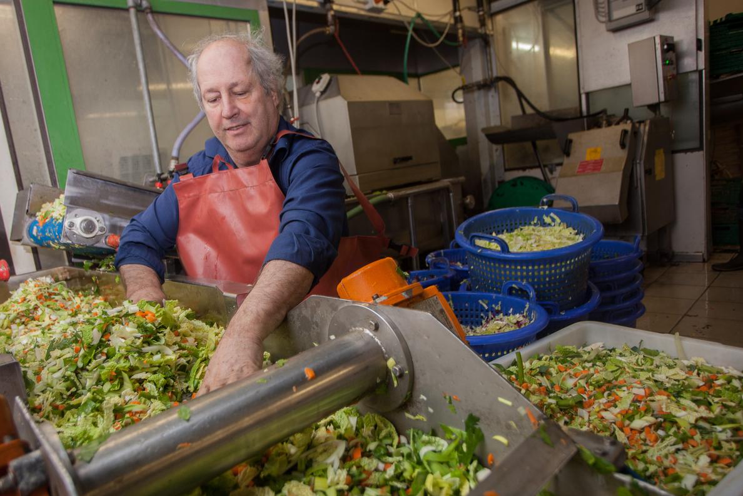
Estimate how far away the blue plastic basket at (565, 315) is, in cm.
193.4
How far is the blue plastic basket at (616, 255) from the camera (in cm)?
230.1
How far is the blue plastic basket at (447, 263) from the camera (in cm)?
273.6
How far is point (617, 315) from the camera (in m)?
2.322
